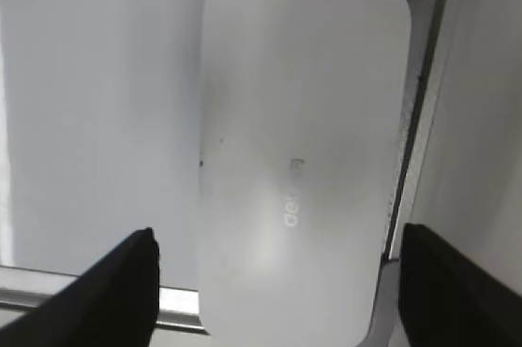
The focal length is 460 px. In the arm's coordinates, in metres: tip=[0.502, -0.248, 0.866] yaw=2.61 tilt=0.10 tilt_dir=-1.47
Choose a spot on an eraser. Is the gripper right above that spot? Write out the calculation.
Eraser: pixel (303, 150)
Spot straight below the gripper: (281, 194)
Gap right in the picture ~ 0.007 m
Gap up in the picture ~ 0.016 m
Picture right, in the arm's axes = (cos(yaw), sin(yaw)) = (cos(2.61), sin(2.61)) = (-0.862, 0.507)
Picture up, in the arm's axes = (-sin(yaw), cos(yaw)) = (-0.507, -0.862)
Move = gap right * picture right + gap up * picture up = 0.007 * (-0.862, 0.507) + 0.016 * (-0.507, -0.862) = (-0.014, -0.010) m
New position = tip + move = (0.502, -0.248) + (-0.014, -0.010) = (0.488, -0.258) m
Distance to move = sqrt((-0.014)**2 + (-0.010)**2) = 0.017 m
Lined up (within 0.02 m)? 0.017 < 0.02, so yes
